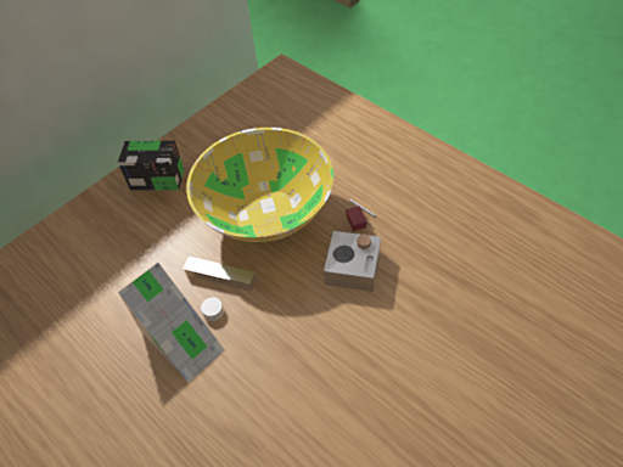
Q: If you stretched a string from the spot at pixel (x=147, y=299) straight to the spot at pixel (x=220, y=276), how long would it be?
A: 14.5 centimetres
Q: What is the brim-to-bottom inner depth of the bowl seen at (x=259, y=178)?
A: 9.4 centimetres
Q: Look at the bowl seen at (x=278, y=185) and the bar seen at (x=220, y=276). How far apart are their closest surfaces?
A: 4.8 centimetres
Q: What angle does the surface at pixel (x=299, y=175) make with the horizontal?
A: 51 deg
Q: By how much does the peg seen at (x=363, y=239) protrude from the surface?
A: 1.1 centimetres
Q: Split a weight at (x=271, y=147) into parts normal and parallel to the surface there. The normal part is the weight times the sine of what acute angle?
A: 32 deg
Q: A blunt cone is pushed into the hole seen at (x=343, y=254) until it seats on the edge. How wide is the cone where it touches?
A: 3.6 centimetres
